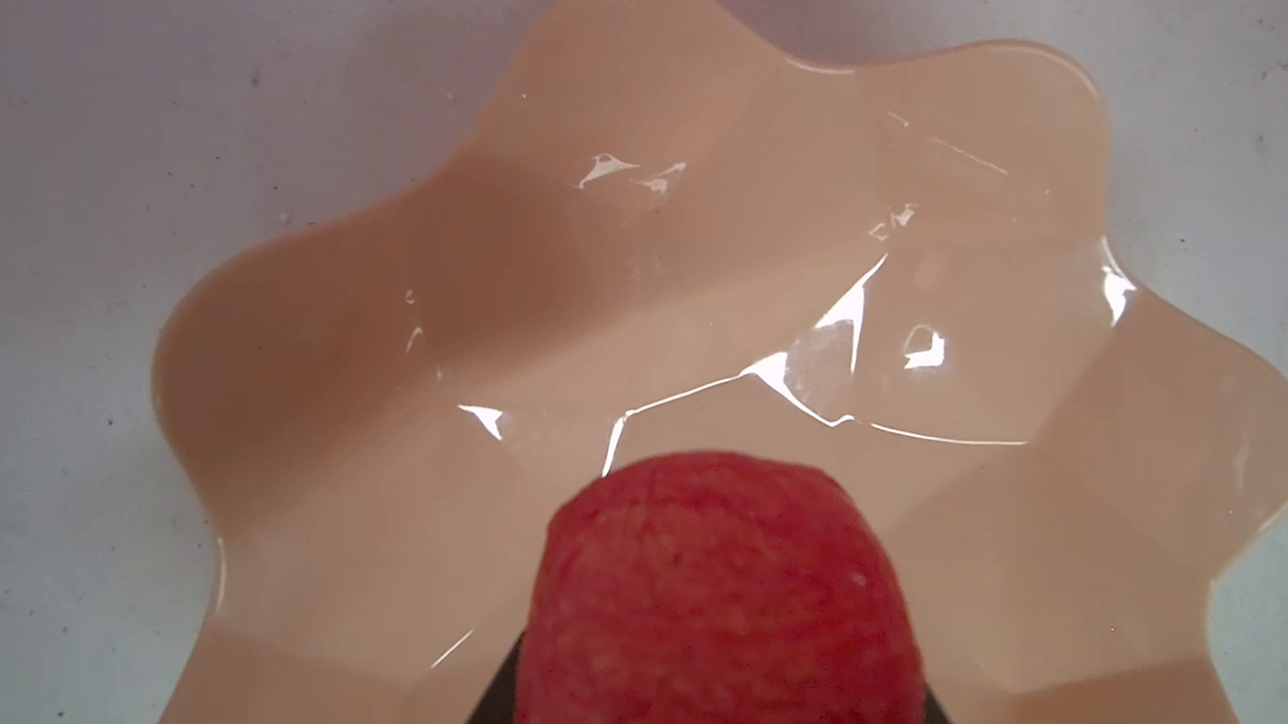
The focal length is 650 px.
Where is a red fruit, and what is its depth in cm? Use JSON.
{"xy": [717, 697], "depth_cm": 6.2}
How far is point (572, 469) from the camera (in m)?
0.182
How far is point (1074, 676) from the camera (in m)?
0.178
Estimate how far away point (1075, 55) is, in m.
0.217
